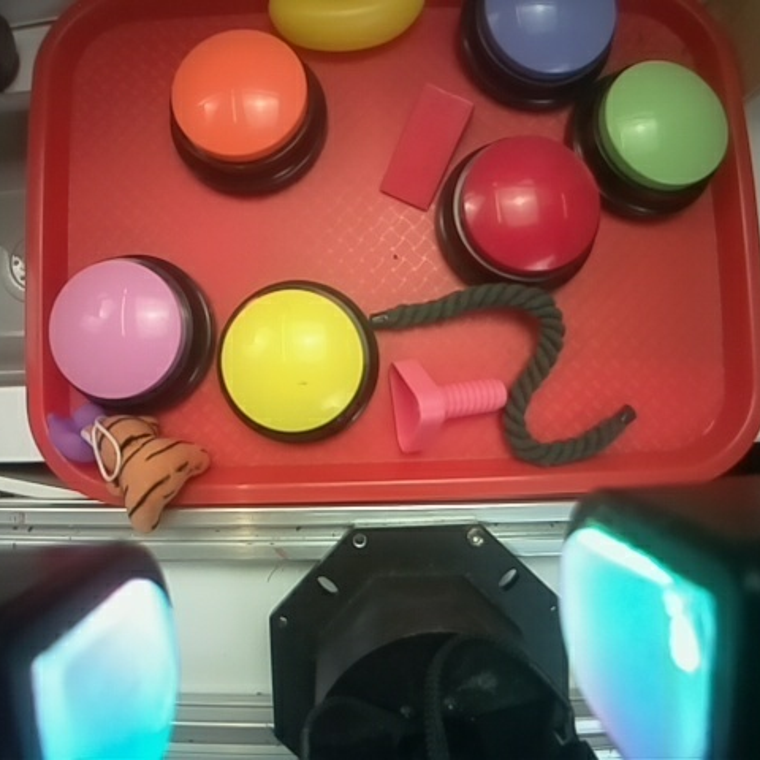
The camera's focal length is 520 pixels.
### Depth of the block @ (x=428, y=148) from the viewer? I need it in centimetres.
I'd say 28.4 cm.

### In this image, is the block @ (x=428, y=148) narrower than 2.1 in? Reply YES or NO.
YES.

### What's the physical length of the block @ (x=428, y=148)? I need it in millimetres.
Estimated 62 mm.

